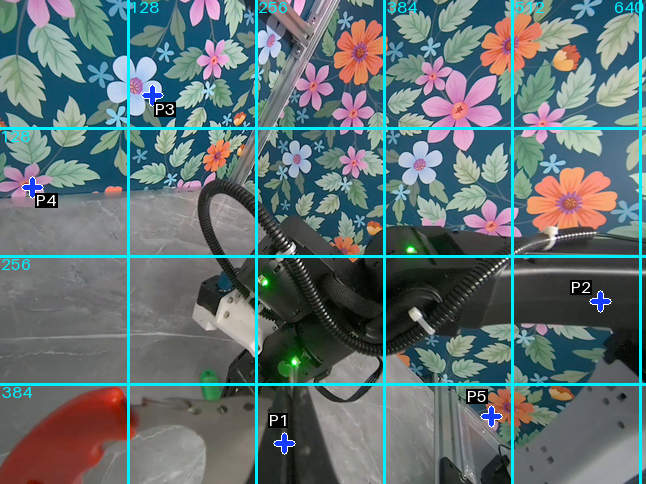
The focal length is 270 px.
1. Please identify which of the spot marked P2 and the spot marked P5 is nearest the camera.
the spot marked P2
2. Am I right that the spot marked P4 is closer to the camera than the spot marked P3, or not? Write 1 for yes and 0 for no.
1
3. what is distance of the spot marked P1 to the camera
6.8 centimeters, roughly.
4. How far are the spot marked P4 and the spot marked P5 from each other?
That's roughly 100.8 centimeters.
